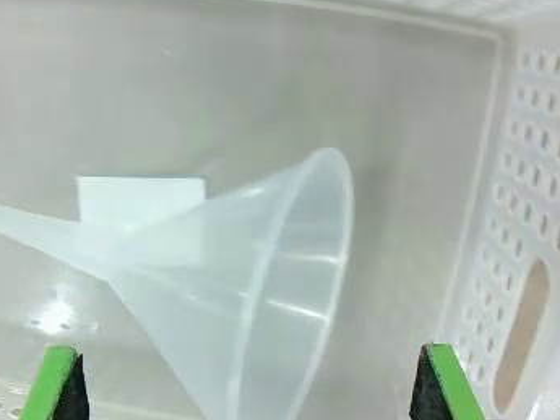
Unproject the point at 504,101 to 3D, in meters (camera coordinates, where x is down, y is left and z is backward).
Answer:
(-0.040, -0.084, -0.208)

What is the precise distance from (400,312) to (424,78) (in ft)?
0.307

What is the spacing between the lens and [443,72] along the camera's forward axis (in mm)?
208

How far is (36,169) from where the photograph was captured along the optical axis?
0.731ft

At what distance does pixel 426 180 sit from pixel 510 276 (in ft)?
0.162

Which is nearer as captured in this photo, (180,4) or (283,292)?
(180,4)

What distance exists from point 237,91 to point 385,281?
0.309 ft

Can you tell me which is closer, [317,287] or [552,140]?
[552,140]

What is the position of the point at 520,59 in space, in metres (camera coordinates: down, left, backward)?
(-0.054, -0.088, -0.199)

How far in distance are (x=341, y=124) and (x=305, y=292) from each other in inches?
2.71

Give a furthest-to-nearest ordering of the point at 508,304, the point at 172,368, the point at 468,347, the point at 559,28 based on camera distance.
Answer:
the point at 172,368 > the point at 468,347 > the point at 508,304 > the point at 559,28

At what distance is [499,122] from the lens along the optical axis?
0.211 metres

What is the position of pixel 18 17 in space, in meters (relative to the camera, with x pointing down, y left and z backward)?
(-0.076, 0.100, -0.205)

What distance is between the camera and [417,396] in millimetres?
136

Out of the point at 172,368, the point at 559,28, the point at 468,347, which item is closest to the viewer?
the point at 559,28

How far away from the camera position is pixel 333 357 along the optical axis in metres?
0.243

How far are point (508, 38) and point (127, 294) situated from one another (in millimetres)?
181

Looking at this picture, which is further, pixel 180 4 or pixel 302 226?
pixel 302 226

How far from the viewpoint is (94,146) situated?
22.0 centimetres

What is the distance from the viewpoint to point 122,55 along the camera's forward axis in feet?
0.685

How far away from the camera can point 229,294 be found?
0.234 m

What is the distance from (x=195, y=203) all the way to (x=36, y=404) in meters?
0.124

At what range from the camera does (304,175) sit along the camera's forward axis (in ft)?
0.714
